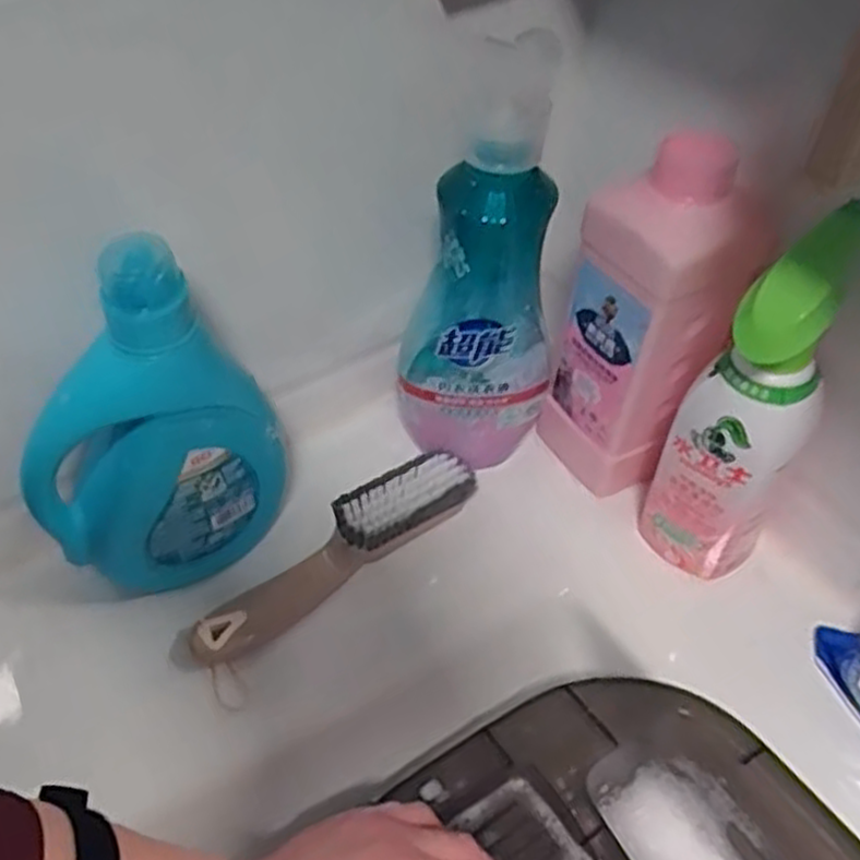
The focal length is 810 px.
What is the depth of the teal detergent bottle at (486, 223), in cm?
50.0
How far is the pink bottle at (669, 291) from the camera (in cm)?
49.5
